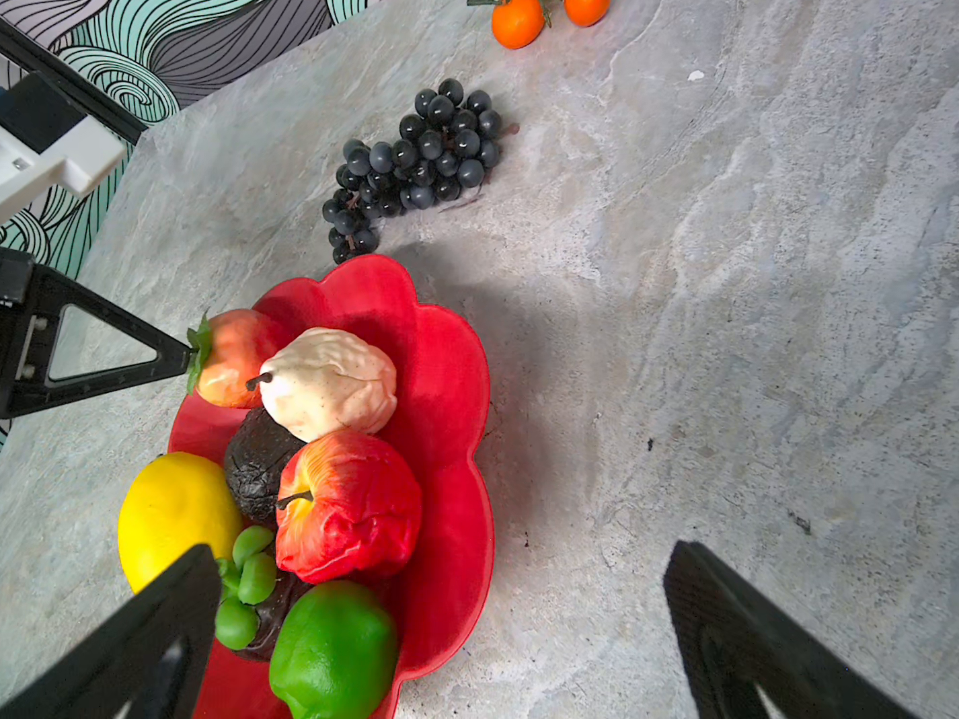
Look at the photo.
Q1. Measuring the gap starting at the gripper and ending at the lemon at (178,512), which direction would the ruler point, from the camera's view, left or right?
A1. left

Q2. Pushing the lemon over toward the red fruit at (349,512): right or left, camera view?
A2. right

